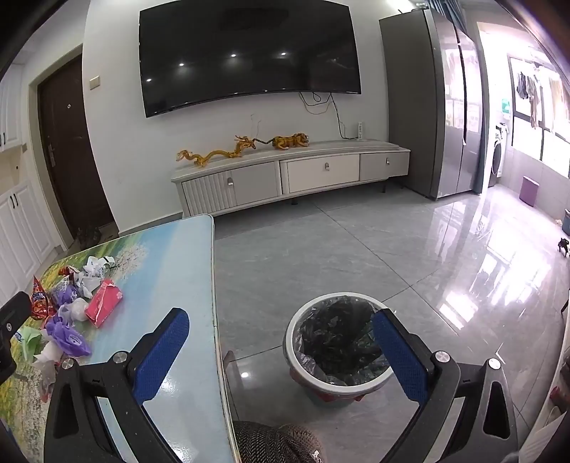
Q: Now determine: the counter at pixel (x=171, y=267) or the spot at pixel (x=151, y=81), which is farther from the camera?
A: The spot at pixel (x=151, y=81)
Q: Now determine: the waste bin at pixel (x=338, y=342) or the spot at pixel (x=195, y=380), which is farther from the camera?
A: The waste bin at pixel (x=338, y=342)
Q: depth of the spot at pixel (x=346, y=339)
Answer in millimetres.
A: About 510 mm
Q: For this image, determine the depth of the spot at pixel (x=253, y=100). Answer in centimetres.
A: About 122.5 cm
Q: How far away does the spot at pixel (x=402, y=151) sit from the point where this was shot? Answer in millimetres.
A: About 1483 mm
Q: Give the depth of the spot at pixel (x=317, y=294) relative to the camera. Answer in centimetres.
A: About 86.1 cm
